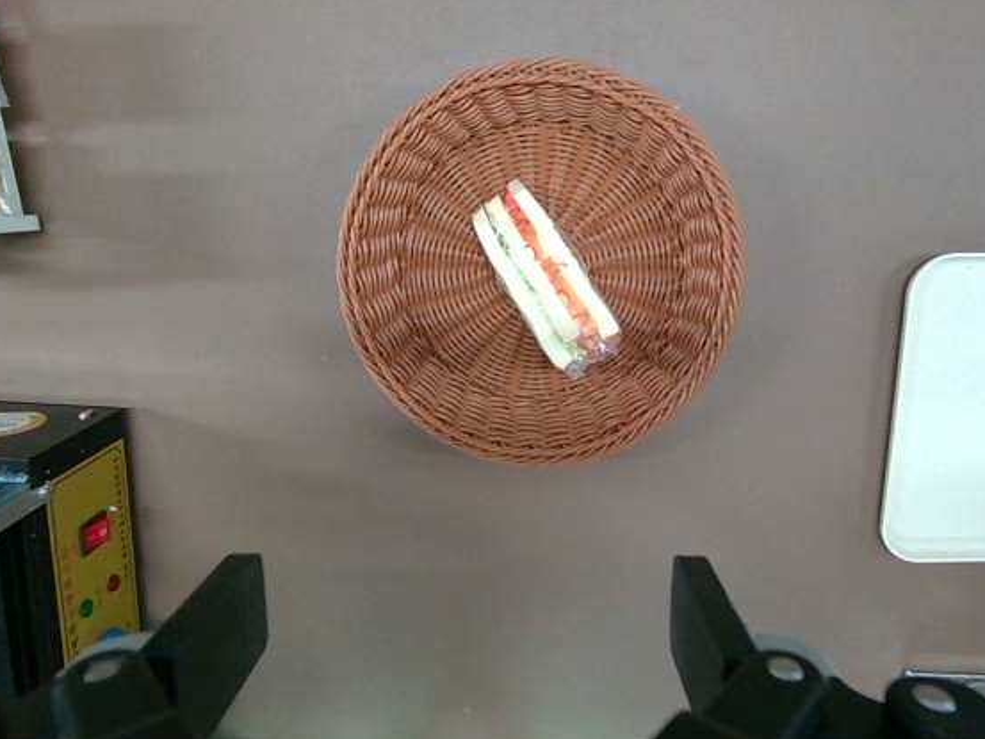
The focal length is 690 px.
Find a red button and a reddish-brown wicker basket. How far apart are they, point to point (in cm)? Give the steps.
Red button: at (97, 535), depth ≈ 54.4 cm
Reddish-brown wicker basket: at (414, 317), depth ≈ 54.9 cm
Difference in the image plane ≈ 30.5 cm
Depth difference = 54.9 − 54.4 = 0.5 cm
Straight-line distance = √(difference in the image plane² + depth difference²) = √(30.5² + 0.5²) = 30.5 cm
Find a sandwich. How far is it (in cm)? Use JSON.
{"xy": [547, 280], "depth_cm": 45.5}
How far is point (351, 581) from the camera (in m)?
0.62
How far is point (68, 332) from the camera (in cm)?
57.1
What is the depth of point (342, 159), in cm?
53.6
